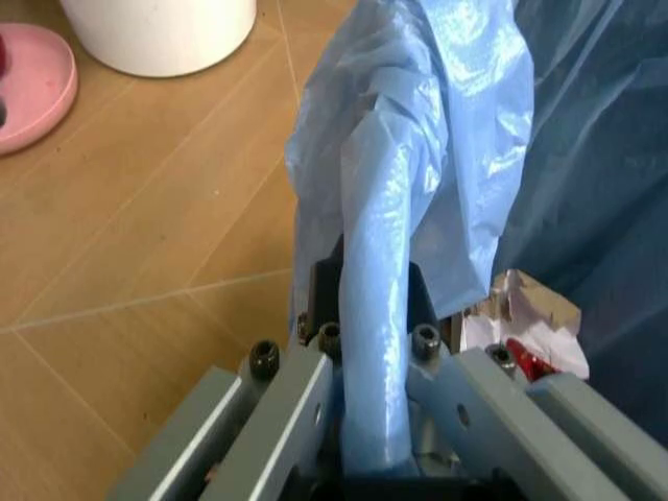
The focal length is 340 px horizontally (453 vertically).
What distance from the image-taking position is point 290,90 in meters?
0.61

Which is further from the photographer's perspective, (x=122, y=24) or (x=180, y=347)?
(x=122, y=24)

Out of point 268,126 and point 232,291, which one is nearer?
point 232,291

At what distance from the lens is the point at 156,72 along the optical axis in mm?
572

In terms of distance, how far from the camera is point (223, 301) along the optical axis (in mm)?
444

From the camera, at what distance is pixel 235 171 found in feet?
1.73

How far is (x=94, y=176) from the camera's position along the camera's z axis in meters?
0.49

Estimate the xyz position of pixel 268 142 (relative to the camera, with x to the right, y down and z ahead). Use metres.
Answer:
(-0.101, -0.138, 0.559)

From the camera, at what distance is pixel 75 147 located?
0.51 m

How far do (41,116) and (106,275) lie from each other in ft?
0.73

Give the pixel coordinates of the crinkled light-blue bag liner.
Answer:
[397,260]

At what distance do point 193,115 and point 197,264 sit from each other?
21.8 centimetres

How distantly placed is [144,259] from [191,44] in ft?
0.95

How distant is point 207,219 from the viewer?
0.49 m

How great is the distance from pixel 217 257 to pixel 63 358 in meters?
0.20

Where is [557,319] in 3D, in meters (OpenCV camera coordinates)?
(0.129, 0.028, 0.189)

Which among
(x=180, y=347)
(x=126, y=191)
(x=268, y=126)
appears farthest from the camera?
(x=268, y=126)

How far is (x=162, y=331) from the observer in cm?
41.9
